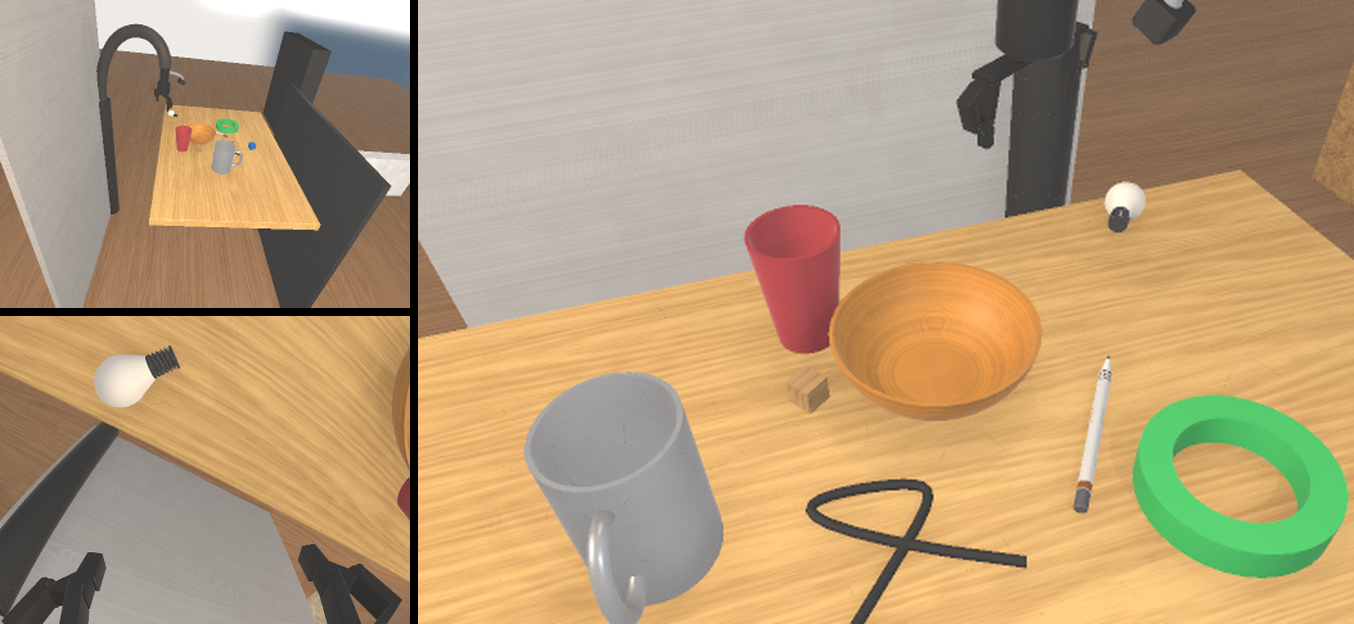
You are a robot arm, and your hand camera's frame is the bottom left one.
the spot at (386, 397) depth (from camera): 18.8cm
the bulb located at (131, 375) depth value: 14.3cm
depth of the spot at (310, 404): 18.8cm
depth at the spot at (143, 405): 18.1cm
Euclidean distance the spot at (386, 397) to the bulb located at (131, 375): 20.6cm
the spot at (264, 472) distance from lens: 21.1cm
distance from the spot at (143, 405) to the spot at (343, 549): 157.8cm
